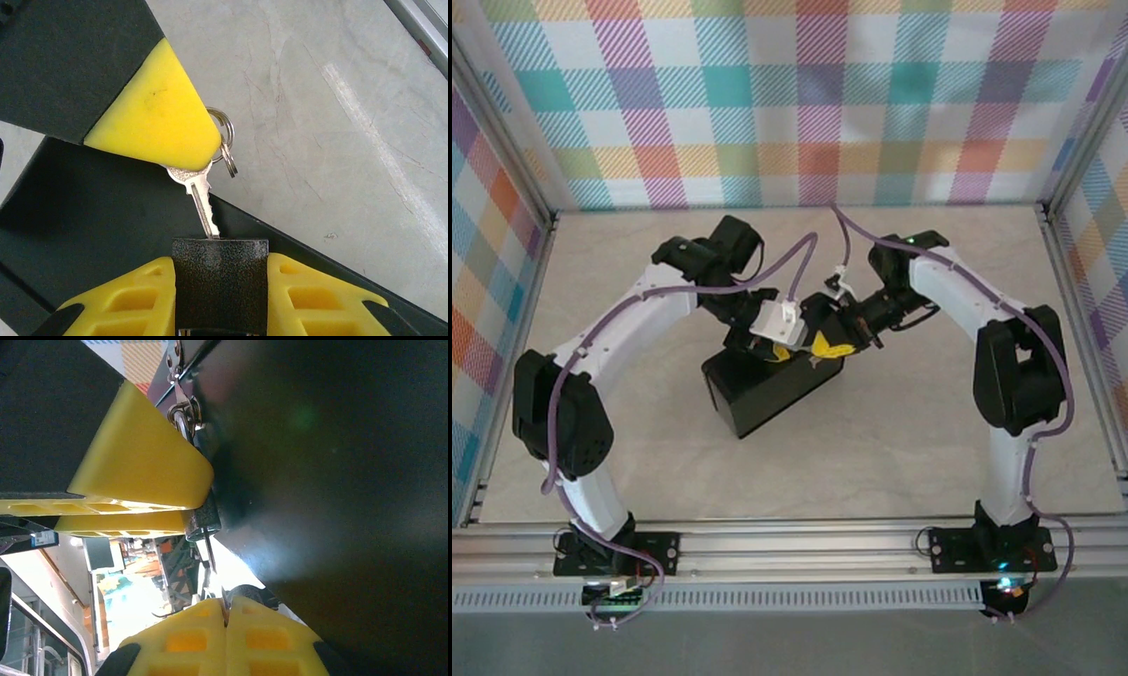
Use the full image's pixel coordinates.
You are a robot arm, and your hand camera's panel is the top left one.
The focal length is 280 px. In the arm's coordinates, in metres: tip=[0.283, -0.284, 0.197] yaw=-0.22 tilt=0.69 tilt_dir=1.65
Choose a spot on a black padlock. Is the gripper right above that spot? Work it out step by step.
Black padlock: at (220, 280)
Spot straight below the gripper: (222, 273)
Gap right in the picture: about 0.002 m
Gap up in the picture: about -0.001 m
Picture right, in the arm's axes = (cos(yaw), sin(yaw)) = (cos(-0.22), sin(-0.22)) = (0.976, -0.218)
Picture up, in the arm's axes = (-sin(yaw), cos(yaw)) = (0.218, 0.976)
Move = gap right * picture right + gap up * picture up = 0.002 * (0.976, -0.218) + (-0.001) * (0.218, 0.976) = (0.002, -0.001) m
Target = tip + move = (0.283, -0.284) + (0.002, -0.001) = (0.285, -0.285) m
Distance to move = sqrt(0.002^2 + (-0.001)^2) = 0.002 m
Lined up (within 0.02 m)? 0.002 < 0.02, so yes
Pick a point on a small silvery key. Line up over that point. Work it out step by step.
Small silvery key: at (201, 199)
Spot straight below the gripper: (222, 273)
Gap right in the picture: about -0.008 m
Gap up in the picture: about 0.025 m
Picture right, in the arm's axes = (cos(yaw), sin(yaw)) = (cos(-0.22), sin(-0.22)) = (0.976, -0.218)
Picture up, in the arm's axes = (-sin(yaw), cos(yaw)) = (0.218, 0.976)
Move = gap right * picture right + gap up * picture up = -0.008 * (0.976, -0.218) + 0.025 * (0.218, 0.976) = (-0.002, 0.026) m
Target = tip + move = (0.283, -0.284) + (-0.002, 0.026) = (0.281, -0.258) m
Distance to move = sqrt((-0.002)^2 + 0.026^2) = 0.026 m
Lined up already (within 0.02 m)? 0.026 >= 0.02, so no
